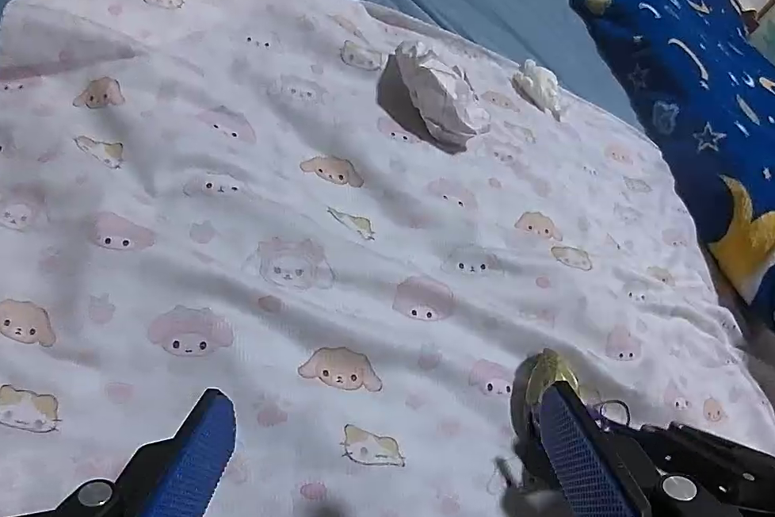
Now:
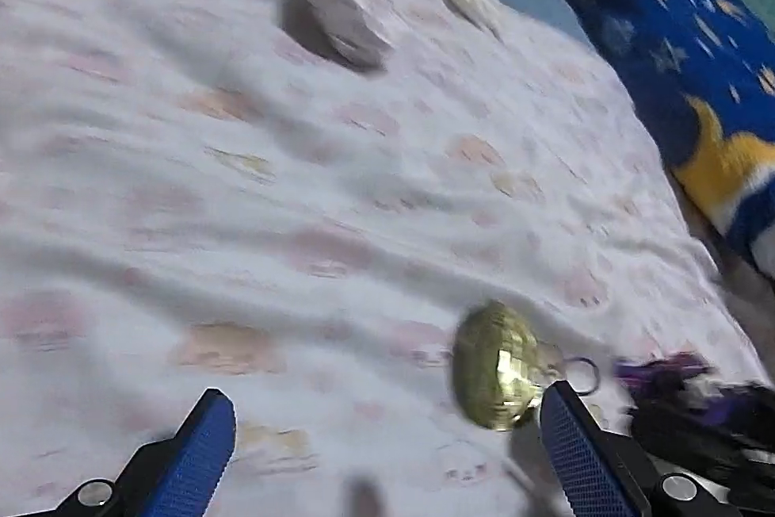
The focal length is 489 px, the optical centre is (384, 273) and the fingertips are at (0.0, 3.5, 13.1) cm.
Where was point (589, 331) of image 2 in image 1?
[624, 380]
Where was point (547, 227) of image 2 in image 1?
[595, 291]
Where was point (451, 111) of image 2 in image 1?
[519, 189]
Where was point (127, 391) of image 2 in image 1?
[264, 395]
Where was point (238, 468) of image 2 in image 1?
[344, 461]
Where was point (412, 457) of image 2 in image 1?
[478, 465]
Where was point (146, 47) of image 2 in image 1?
[266, 110]
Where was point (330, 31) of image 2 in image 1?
[423, 113]
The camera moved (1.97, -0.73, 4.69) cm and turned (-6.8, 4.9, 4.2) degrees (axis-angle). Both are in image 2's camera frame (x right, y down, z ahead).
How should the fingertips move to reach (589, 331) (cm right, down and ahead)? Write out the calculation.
Same point in image 1: (624, 380)
Lens distortion: too large to triangulate
Estimated depth ≈ 23.1 cm
Right of the camera ≈ 10.4 cm
Down from the camera ≈ 2.9 cm
From the fingertips = (right, down, depth) − fingertips = (10.4, 2.9, 23.1) − (0.0, 3.5, 13.1) = (10.4, -0.6, 10.0) cm
Between the fingers? no
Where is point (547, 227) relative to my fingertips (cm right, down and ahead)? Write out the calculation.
Same point in image 1: (595, 291)
Lens distortion: small
Without the rotation = (595, 291) rotated by (6.8, -4.9, -4.2) degrees = (546, 220)
Shift in y = 220 − 227 = -7 px, too small to triangulate
Estimated depth ≈ 24.7 cm
Right of the camera ≈ 8.6 cm
Down from the camera ≈ -2.5 cm
From the fingertips = (right, down, depth) − fingertips = (8.6, -2.5, 24.7) − (0.0, 3.5, 13.1) = (8.6, -6.0, 11.6) cm
Between the fingers? no
